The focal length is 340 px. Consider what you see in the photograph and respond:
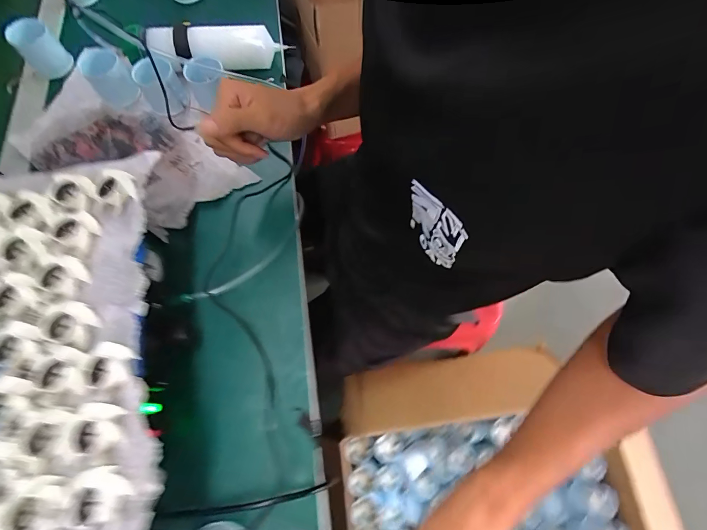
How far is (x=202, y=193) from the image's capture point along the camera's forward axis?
16.83 inches

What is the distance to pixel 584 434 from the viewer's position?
0.235 meters

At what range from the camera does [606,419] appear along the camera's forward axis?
234mm

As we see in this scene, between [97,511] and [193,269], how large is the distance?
23.3 centimetres

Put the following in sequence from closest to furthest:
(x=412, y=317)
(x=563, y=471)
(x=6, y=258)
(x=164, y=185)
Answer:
1. (x=563, y=471)
2. (x=6, y=258)
3. (x=164, y=185)
4. (x=412, y=317)

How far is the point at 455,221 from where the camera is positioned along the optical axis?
0.733ft

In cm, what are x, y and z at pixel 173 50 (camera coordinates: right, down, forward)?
(-24.9, -29.7, 46.5)

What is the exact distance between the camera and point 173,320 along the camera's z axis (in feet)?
1.188

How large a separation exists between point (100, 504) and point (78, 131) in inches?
18.05

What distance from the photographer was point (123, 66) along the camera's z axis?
0.464 m

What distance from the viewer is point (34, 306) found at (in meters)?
0.290

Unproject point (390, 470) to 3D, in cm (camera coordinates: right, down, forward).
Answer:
(8.0, 44.5, 72.7)

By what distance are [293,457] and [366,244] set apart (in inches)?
11.71

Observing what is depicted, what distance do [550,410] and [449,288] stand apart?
23.0 centimetres

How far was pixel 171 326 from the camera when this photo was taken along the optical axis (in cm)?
35.9

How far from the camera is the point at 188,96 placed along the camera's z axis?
484 mm

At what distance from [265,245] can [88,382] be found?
8.62 inches

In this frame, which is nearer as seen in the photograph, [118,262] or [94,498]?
[94,498]

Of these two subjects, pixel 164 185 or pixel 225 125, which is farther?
pixel 164 185

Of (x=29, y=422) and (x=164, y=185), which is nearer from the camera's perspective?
(x=29, y=422)

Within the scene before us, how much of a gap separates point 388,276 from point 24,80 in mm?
611

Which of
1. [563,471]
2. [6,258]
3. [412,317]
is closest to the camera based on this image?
[563,471]

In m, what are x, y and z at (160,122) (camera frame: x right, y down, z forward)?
(-0.273, -0.200, 0.473)
